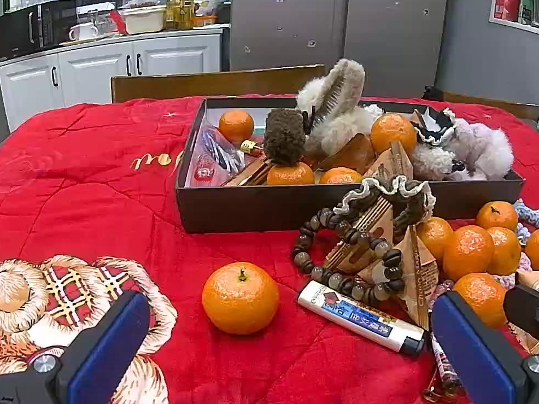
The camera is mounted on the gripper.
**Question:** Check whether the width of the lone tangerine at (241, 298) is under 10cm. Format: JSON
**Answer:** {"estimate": true}

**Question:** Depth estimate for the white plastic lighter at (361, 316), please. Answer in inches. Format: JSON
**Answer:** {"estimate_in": 7.1}

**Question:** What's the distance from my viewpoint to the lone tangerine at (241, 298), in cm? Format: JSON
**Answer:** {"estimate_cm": 16.4}

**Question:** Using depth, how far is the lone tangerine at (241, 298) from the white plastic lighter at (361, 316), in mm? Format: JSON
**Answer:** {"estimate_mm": 70}

